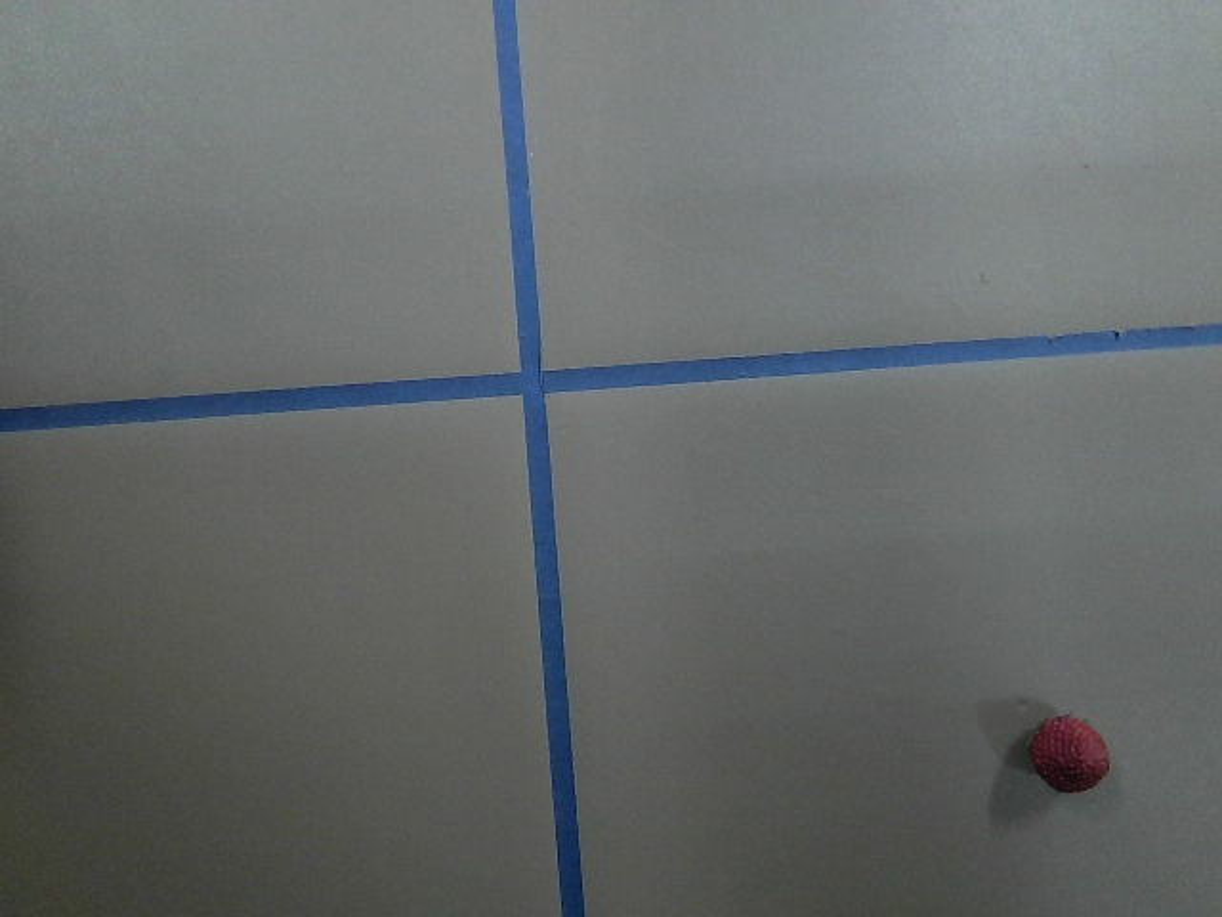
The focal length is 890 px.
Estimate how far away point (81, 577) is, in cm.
37.5
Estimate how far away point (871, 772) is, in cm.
38.8
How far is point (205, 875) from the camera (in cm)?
37.3
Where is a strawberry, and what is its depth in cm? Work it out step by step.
Location: (1070, 755)
Endpoints: (1043, 780), (1094, 729)
Size in the image = sqrt((1094 - 1043)^2 + (780 - 729)^2) = 72 px
Physical size: about 3.0 cm
Depth = focal length * physical size / size in the image = 890 * 3.0 / 72 = 37.1 cm
